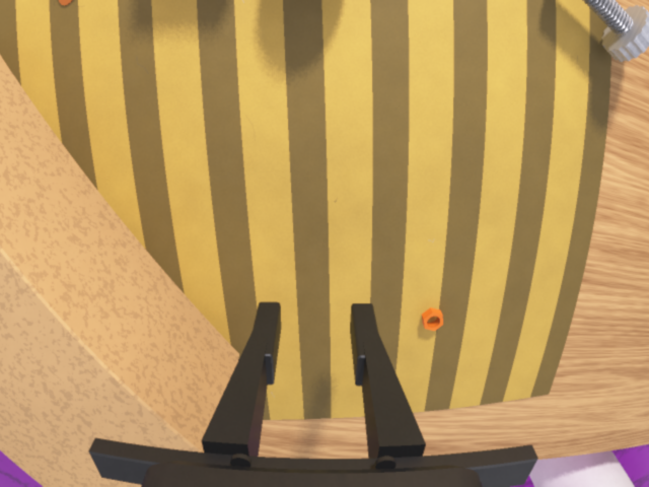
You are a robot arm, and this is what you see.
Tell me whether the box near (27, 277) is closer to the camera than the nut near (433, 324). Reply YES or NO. YES
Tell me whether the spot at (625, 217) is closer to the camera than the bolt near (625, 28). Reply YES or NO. NO
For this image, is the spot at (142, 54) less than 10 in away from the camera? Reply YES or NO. YES
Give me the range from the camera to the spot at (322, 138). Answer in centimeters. 17.7 cm.
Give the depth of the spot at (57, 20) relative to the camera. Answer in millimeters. I'd say 149 mm.
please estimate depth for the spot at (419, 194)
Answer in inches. It's about 7.4 in away.
